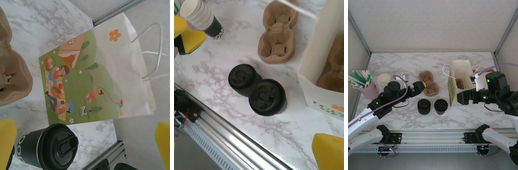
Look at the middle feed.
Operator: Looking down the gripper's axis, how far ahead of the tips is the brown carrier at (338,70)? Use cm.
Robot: 25.4 cm
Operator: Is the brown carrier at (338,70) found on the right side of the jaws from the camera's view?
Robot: yes
